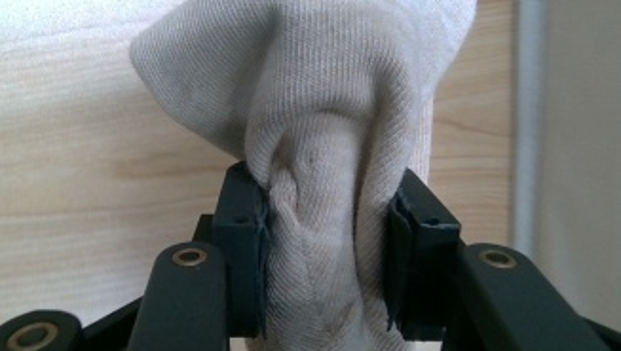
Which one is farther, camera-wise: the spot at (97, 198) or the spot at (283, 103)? It would be the spot at (97, 198).
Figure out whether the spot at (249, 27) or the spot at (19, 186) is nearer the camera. the spot at (249, 27)
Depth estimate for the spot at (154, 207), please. Close to 14.1cm.
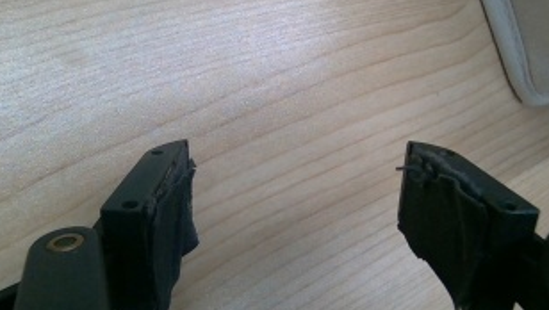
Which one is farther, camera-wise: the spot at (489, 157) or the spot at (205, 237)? It would be the spot at (489, 157).
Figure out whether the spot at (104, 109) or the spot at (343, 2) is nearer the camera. the spot at (104, 109)
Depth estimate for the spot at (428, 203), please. Close to 9.1cm.
